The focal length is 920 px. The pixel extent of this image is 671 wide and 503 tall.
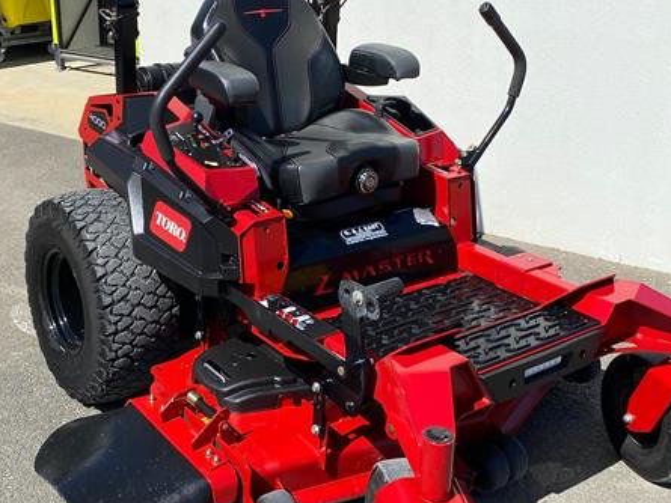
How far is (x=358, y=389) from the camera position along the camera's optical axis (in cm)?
247

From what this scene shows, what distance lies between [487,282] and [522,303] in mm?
240

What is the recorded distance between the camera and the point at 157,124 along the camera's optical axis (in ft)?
9.14

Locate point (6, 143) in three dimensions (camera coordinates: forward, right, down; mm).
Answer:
(7171, -2620, -857)

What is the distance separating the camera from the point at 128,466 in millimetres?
2658

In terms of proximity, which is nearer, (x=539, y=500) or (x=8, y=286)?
(x=539, y=500)

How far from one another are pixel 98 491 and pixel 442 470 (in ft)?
3.27

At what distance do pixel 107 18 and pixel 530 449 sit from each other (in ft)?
7.09

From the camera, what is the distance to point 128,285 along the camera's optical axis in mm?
3145

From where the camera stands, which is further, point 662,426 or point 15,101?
point 15,101

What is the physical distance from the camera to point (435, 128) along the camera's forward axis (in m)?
3.65

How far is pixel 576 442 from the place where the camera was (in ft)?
11.0

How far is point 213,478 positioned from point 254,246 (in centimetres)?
71

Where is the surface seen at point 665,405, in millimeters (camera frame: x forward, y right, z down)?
(2976, 1024, 478)

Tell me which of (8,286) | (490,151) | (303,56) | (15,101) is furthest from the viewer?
(15,101)

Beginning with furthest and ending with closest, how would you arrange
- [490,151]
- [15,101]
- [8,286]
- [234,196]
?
[15,101], [490,151], [8,286], [234,196]

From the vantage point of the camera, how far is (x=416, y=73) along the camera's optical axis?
12.1 feet

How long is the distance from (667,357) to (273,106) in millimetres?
1631

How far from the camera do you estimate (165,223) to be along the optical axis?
3050 mm

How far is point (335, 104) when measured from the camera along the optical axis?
3720 mm

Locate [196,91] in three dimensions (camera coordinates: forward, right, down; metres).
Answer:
(3.57, -0.54, -0.63)

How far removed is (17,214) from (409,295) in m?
3.19
